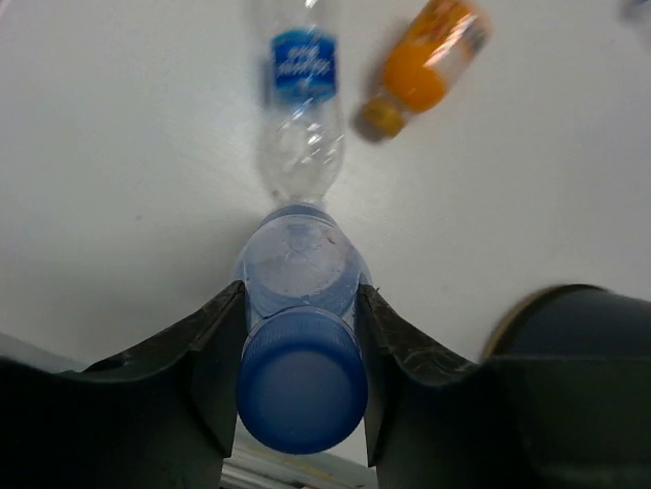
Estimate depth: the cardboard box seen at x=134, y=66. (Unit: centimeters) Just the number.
not in the image
Range to the blue-capped bottle seen at x=302, y=358, in centimeters? Just the number.
10.4
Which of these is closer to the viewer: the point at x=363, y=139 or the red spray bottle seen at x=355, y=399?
no red spray bottle in view
